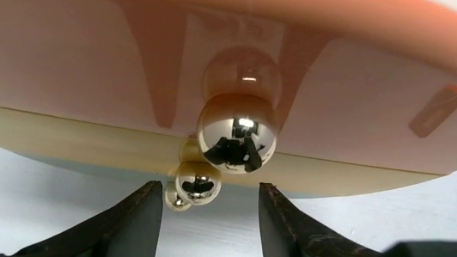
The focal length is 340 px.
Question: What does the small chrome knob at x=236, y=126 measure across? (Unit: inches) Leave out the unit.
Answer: 0.9

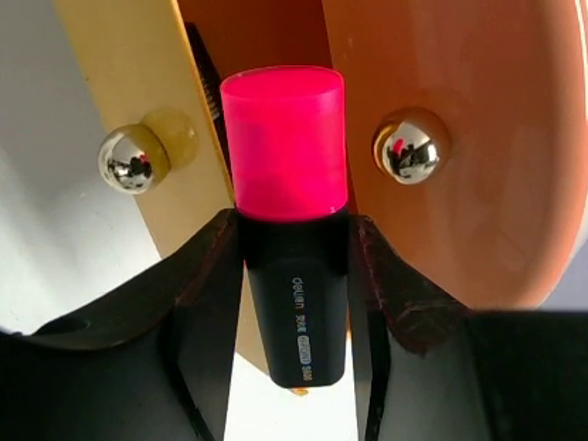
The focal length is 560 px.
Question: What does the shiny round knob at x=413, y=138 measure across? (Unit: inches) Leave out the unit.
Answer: 0.8

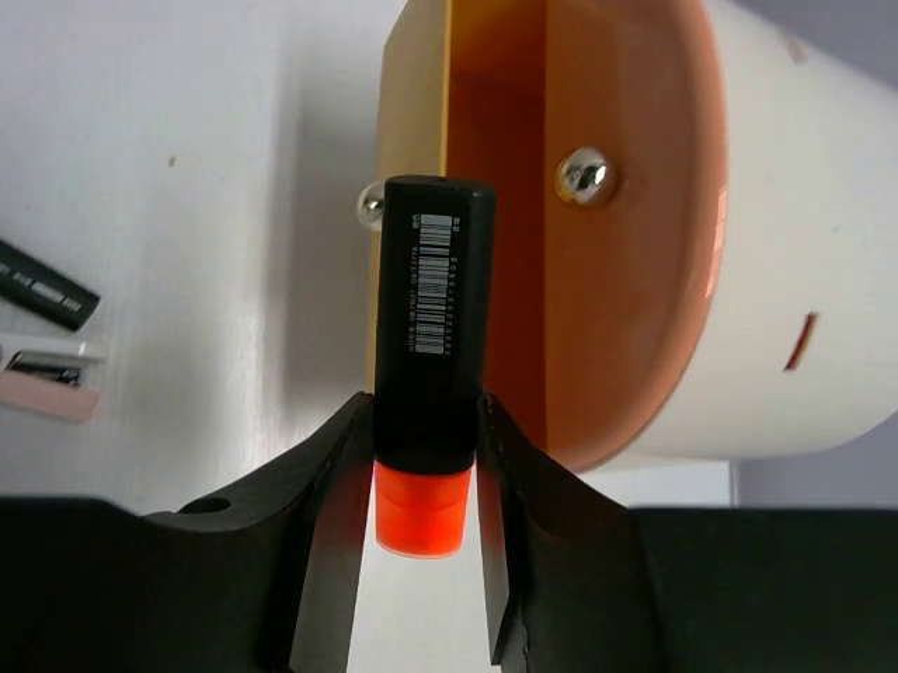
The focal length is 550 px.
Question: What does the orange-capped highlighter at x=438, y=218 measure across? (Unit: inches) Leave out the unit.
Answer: 1.0

